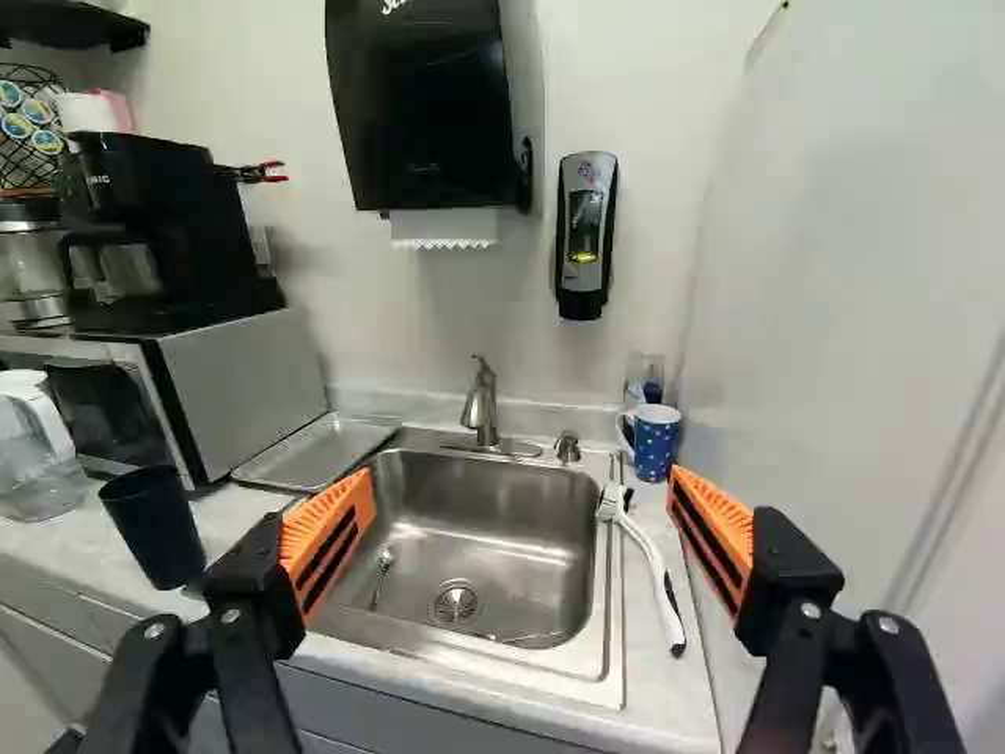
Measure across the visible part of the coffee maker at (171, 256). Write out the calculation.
Real size ≈ 33.3 cm
Opposite edges: (168, 141), (173, 330)
Size in pixels = √((173 - 168)² + (330 - 141)²) = 189 px
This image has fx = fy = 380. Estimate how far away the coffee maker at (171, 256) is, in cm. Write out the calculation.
Depth = focal length × real size / size in pixels = 380 × 33.3 / 189 = 67.0 cm
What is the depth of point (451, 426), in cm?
100.0
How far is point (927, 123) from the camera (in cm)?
16.9
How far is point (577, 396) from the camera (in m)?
0.926
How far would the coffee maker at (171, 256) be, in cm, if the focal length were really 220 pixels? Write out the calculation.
Depth = focal length × real size / size in pixels = 220 × 33.3 / 189 = 38.8 cm
